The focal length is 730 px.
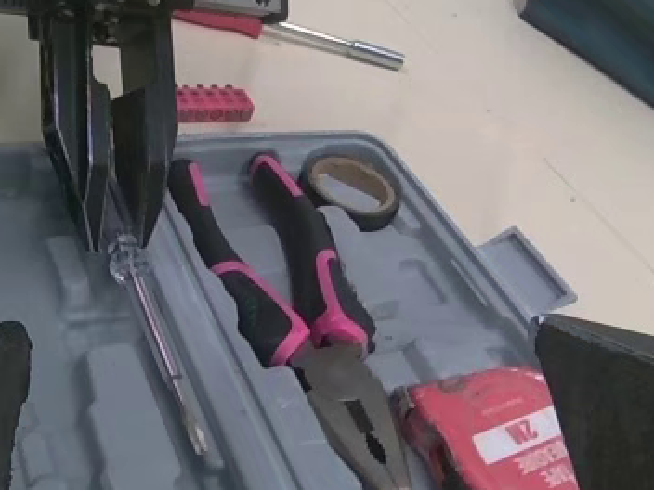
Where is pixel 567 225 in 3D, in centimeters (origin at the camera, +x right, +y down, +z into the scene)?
(11.7, -0.9, 37.3)

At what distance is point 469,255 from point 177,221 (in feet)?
0.393

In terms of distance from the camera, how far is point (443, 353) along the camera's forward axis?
0.258m

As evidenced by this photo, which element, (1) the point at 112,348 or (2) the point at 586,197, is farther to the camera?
(2) the point at 586,197

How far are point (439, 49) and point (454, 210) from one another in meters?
0.169

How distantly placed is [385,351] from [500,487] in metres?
0.060

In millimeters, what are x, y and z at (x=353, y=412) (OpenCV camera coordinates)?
(8, 50, 220)

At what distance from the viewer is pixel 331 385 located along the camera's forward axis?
225 millimetres

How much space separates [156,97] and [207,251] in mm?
56

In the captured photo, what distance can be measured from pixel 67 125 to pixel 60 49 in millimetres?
23

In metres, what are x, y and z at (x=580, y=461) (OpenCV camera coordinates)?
(0.031, 0.027, 0.092)

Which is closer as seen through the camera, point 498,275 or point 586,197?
point 498,275

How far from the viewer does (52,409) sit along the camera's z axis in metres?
0.195

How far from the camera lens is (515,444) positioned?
0.223m

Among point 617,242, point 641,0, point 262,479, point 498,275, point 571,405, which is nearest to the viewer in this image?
point 571,405

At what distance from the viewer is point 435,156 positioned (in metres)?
0.379

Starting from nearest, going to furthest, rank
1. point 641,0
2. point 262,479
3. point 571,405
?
point 571,405, point 262,479, point 641,0

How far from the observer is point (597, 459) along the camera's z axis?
0.088 meters

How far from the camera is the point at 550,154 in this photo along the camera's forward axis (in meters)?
0.423

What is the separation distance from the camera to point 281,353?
22.8cm

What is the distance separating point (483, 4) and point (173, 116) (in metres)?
0.398

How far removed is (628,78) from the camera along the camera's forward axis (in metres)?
0.529
